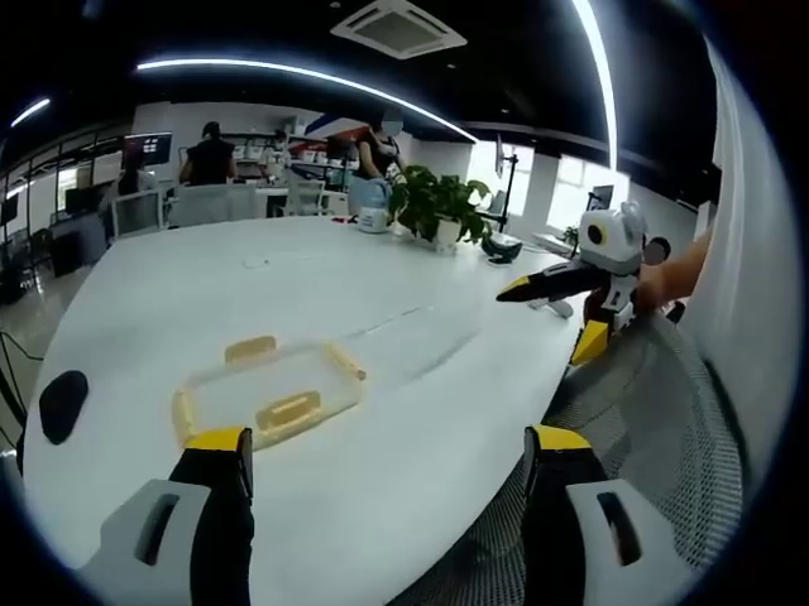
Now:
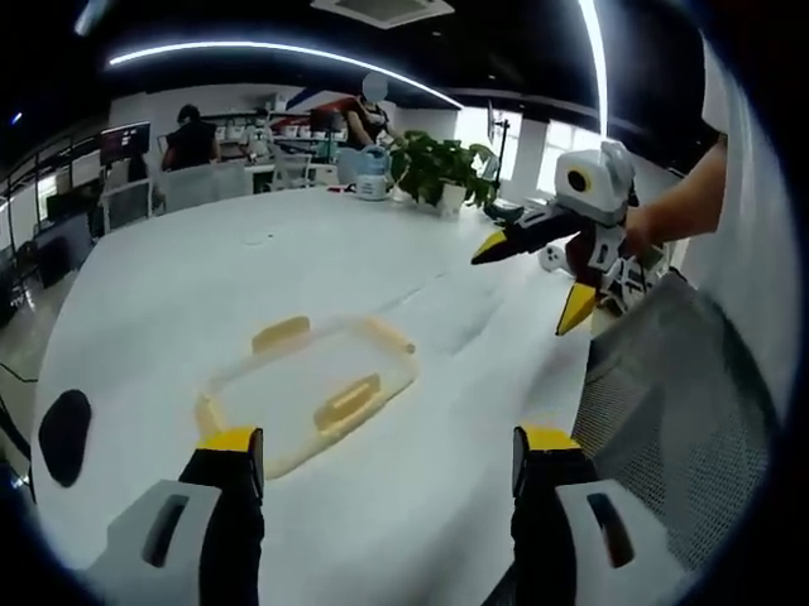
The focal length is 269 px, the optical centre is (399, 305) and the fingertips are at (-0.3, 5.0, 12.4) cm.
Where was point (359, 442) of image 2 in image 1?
[294, 447]
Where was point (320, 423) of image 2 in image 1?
[261, 424]
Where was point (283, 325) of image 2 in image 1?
[253, 341]
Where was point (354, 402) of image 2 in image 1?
[292, 411]
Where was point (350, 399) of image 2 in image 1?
[288, 408]
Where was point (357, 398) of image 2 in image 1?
[294, 408]
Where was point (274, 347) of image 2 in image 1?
[244, 359]
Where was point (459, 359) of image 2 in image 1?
[409, 389]
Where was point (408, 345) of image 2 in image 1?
[359, 371]
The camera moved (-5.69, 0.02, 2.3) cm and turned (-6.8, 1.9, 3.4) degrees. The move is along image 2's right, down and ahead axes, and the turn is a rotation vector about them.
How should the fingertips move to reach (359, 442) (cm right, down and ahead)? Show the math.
Match in image 1: (294, 447)
Lens distortion: too large to triangulate
Depth: about 17.5 cm
Right of the camera: about -2.9 cm
Down from the camera: about 9.9 cm
From the fingertips = (right, down, depth) - fingertips = (-2.9, 9.9, 17.5) - (-0.3, 5.0, 12.4) = (-2.6, 4.9, 5.1) cm
Between the fingers? no
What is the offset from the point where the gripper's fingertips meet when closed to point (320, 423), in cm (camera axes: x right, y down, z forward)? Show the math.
Match in image 1: (261, 424)
Lens distortion: too large to triangulate
Depth: about 16.1 cm
Right of the camera: about -5.2 cm
Down from the camera: about 7.8 cm
From the fingertips = (right, down, depth) - fingertips = (-5.2, 7.8, 16.1) - (-0.3, 5.0, 12.4) = (-4.9, 2.8, 3.7) cm
Between the fingers? no
